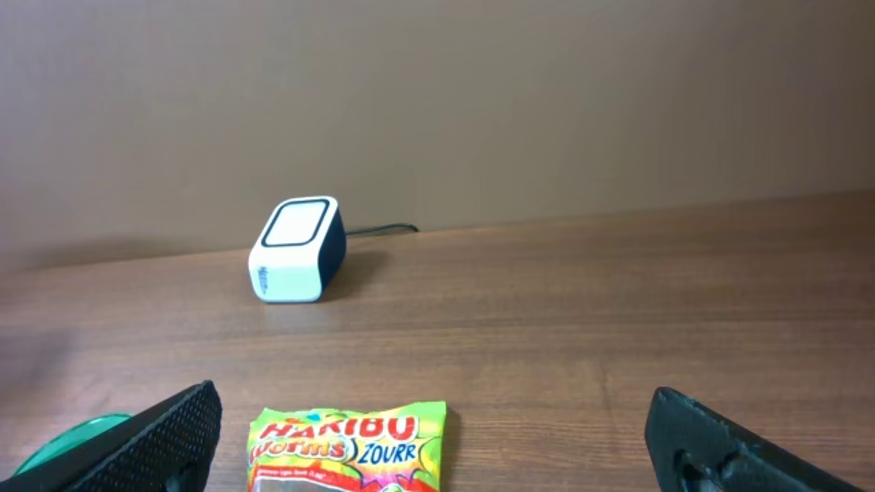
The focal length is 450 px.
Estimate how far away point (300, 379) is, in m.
0.395
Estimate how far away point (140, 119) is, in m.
0.617
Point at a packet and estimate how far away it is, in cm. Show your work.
Pixel: (320, 448)
Edges: (248, 446), (440, 446)
Span in pixels = 440 - 248 = 192 px
True span ≈ 12.6 cm
Distance from the camera = focal length · true span / span in pixels = 450 · 12.6 / 192 = 29.5 cm
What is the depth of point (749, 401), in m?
0.304
